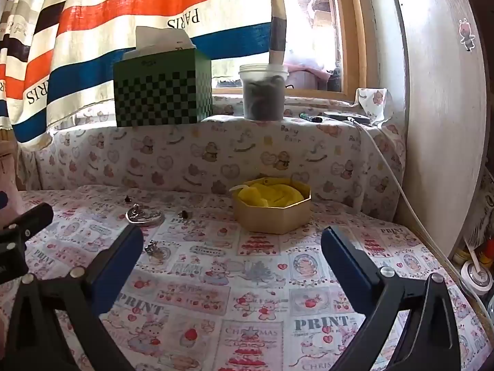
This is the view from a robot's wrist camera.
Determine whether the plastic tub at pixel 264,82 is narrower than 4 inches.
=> yes
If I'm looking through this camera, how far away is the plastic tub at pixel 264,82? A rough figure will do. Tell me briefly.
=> Roughly 14 inches.
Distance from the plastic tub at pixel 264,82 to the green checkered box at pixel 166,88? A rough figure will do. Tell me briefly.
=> Somewhere around 7 inches.
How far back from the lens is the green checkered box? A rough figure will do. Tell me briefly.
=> Roughly 13 inches.
